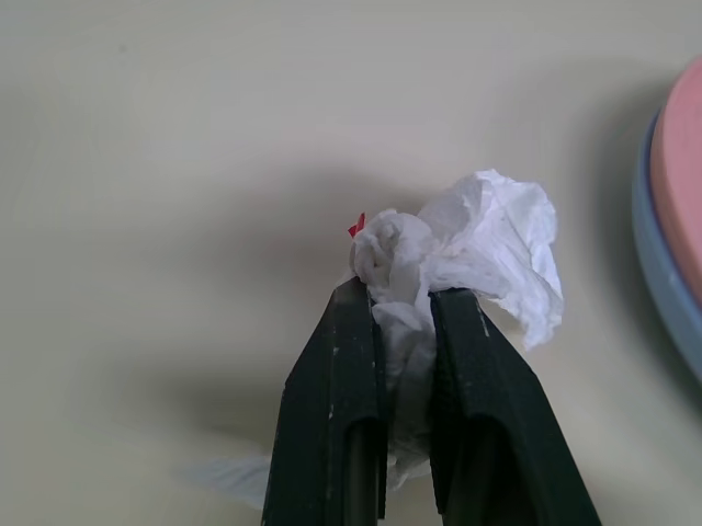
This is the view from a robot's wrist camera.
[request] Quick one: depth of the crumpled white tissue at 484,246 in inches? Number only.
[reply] 3.5
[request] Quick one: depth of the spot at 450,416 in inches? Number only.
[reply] 2.4
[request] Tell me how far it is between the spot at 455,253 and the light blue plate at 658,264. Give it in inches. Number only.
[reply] 2.5
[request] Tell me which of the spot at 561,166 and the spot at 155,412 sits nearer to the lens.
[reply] spot at 155,412
